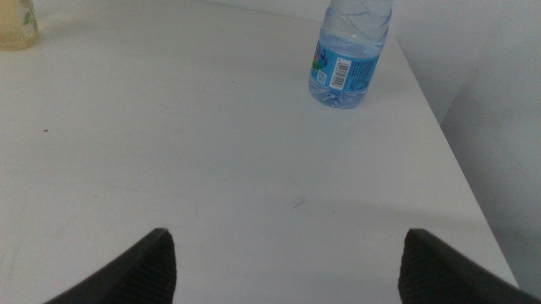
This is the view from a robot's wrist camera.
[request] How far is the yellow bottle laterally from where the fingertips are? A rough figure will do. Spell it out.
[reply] Left twenty-seven centimetres
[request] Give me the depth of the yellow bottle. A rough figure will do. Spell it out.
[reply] Forty centimetres
